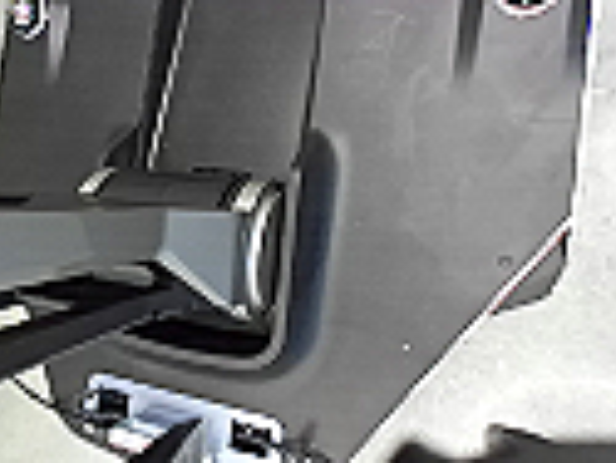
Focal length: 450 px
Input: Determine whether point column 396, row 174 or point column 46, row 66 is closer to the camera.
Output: point column 396, row 174
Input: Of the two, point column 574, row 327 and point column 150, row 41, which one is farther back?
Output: point column 574, row 327
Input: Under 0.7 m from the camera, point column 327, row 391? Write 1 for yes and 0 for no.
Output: 1
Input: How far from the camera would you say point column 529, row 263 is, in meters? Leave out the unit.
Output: 0.365
